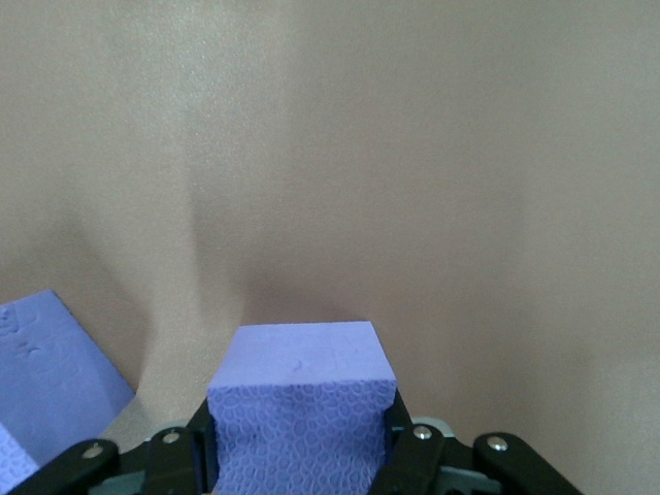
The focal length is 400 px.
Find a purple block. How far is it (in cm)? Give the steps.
Location: (301, 394)
Endpoints: (209, 408), (386, 408)
Apparent size = 386 − 209 = 177 px
True size ≈ 5.3 cm
Distance from the camera = focal length × true size / apparent size = 400 × 5.3 / 177 = 12.0 cm
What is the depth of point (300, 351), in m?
0.145
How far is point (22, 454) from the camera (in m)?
0.117
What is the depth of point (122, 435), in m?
0.179
